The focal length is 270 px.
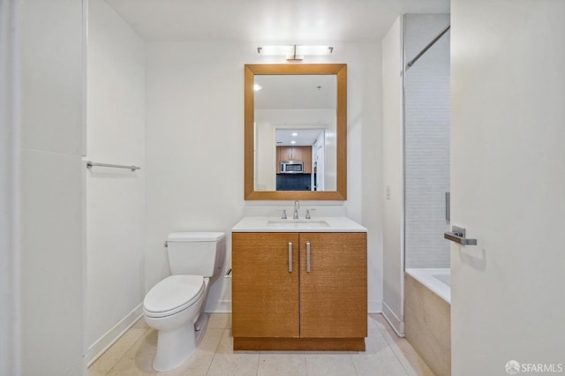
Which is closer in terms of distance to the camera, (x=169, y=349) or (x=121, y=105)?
(x=169, y=349)

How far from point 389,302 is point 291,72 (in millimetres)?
2013

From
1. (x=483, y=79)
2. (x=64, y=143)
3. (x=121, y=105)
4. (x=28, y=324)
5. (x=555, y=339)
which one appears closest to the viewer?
(x=28, y=324)

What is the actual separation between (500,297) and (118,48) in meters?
2.56

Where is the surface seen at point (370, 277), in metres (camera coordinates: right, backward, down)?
(0.75, -2.29, 0.76)

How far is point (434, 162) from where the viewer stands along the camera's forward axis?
192 cm

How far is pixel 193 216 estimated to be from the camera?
229cm

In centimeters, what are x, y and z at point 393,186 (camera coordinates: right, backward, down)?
(84, -206, -1)

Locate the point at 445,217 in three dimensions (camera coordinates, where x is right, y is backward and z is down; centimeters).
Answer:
(116, -193, 21)

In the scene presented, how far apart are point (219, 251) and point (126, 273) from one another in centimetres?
70

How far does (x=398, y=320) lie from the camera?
6.40ft

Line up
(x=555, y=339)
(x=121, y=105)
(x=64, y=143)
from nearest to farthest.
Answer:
(x=64, y=143), (x=555, y=339), (x=121, y=105)

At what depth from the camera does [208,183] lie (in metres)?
2.29

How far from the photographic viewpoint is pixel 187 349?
1703 mm

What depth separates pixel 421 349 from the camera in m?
1.68

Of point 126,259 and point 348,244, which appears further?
point 126,259

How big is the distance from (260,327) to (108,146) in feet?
5.12

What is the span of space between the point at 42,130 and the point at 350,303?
169cm

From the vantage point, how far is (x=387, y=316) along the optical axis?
2.14 meters

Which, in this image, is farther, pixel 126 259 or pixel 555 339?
pixel 126 259

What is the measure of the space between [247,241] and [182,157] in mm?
1053

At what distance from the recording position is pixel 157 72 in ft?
7.47

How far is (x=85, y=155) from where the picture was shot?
1.61 ft
